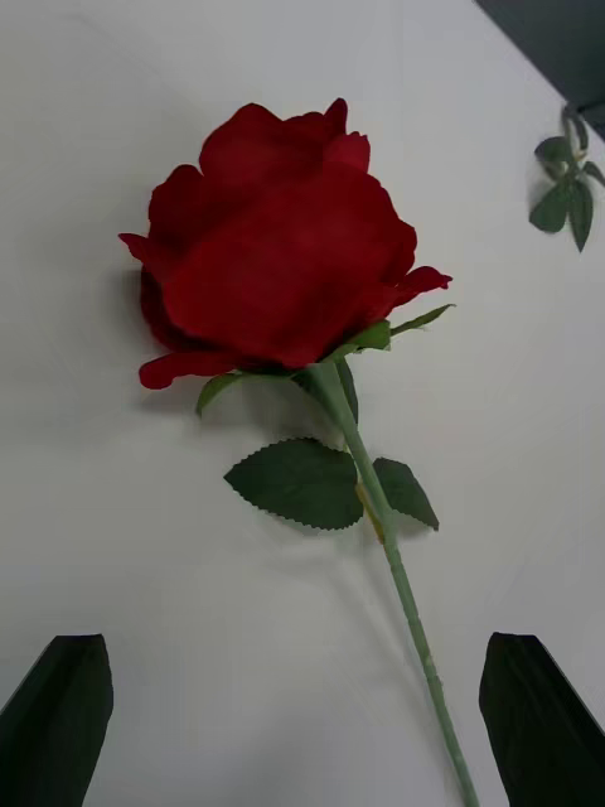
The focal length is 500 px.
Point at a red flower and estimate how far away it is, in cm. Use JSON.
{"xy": [274, 242], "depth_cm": 10.6}
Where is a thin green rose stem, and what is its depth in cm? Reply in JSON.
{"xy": [327, 376], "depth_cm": 15.7}
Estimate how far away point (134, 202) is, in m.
0.155
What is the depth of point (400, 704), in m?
0.212
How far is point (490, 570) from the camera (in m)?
0.271
